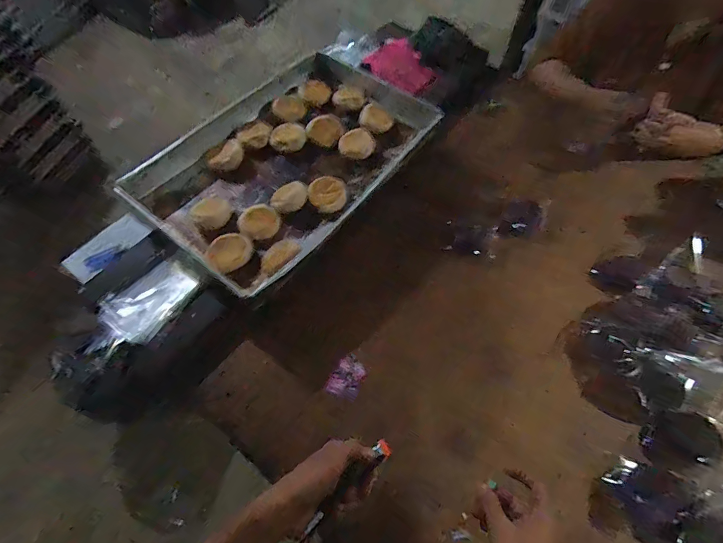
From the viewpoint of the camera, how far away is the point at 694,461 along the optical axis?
57.3 centimetres

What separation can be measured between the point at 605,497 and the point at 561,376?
0.192 metres

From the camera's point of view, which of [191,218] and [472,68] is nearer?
[191,218]

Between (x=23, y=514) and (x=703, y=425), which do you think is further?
(x=703, y=425)

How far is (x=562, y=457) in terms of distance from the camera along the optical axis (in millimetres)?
618

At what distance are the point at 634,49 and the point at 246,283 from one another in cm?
120.2

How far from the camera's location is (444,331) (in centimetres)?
74.9

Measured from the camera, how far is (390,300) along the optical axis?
2.503 feet

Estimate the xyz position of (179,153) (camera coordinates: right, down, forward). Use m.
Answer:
(-0.401, -0.259, 0.804)

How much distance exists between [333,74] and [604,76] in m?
0.790

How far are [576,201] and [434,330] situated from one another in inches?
18.26

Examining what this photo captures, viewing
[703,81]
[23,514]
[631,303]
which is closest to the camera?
[23,514]

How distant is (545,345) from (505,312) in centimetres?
10.0

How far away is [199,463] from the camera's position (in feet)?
1.950

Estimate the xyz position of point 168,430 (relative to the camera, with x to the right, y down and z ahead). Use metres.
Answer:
(-0.321, 0.264, 0.607)

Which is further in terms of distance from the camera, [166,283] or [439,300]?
[439,300]

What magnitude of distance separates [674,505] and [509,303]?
1.307ft

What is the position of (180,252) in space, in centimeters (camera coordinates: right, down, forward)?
(-36.3, -3.8, 73.3)

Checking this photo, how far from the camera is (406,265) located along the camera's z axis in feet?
2.600

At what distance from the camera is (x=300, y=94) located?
0.976 metres

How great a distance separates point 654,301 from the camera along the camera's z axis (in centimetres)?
71.6

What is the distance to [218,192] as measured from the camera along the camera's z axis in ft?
2.623

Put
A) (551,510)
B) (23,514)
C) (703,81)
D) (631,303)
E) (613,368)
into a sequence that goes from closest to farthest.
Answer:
(23,514), (551,510), (613,368), (631,303), (703,81)
